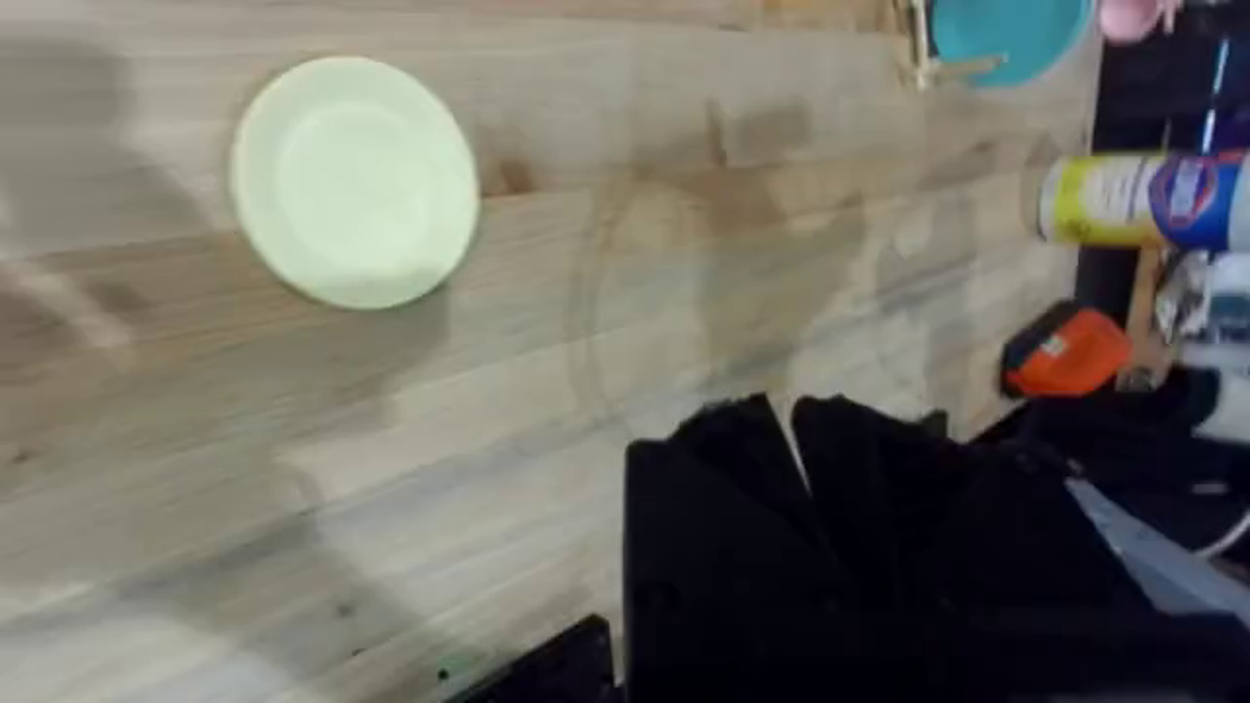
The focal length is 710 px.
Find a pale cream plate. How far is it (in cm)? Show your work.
Pixel: (354, 176)
Endpoints: (249, 235), (459, 131)
Size in pixels = √((459 − 249)² + (235 − 131)²) = 234 px
Actual size ≈ 11.1 cm
Distance from the camera = focal length × actual size / size in pixels = 710 × 11.1 / 234 = 33.7 cm
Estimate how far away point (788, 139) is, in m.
0.544
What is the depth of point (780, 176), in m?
0.545
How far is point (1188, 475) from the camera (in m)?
1.568
